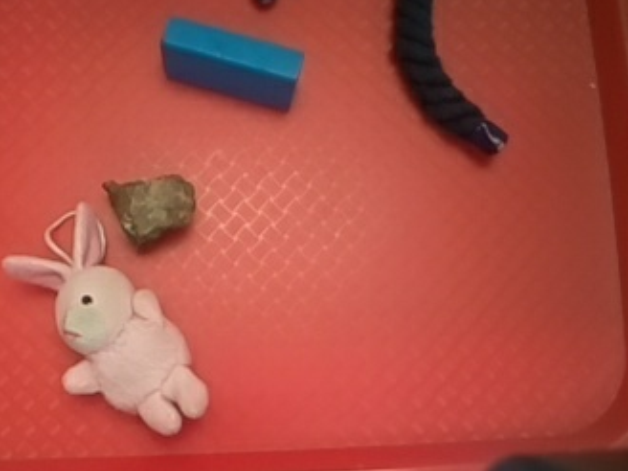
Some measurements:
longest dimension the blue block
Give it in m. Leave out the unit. 0.059
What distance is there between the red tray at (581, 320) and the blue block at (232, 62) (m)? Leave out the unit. 0.195
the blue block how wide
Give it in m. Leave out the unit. 0.027
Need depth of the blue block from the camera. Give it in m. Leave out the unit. 0.263
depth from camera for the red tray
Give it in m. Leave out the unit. 0.286
